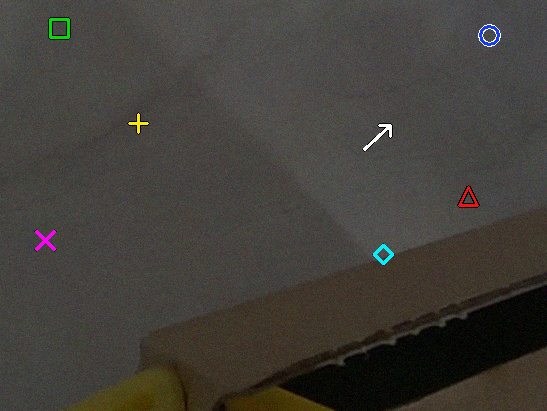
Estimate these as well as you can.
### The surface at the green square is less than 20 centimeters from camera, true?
nope

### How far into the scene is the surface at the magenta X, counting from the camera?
approximately 25.9 centimeters

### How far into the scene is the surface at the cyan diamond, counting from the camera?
approximately 30.3 centimeters

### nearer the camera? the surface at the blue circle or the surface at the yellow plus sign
the surface at the yellow plus sign

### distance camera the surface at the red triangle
approximately 32.6 centimeters

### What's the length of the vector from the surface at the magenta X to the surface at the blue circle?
approximately 24.8 centimeters

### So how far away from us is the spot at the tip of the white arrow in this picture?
approximately 32.6 centimeters

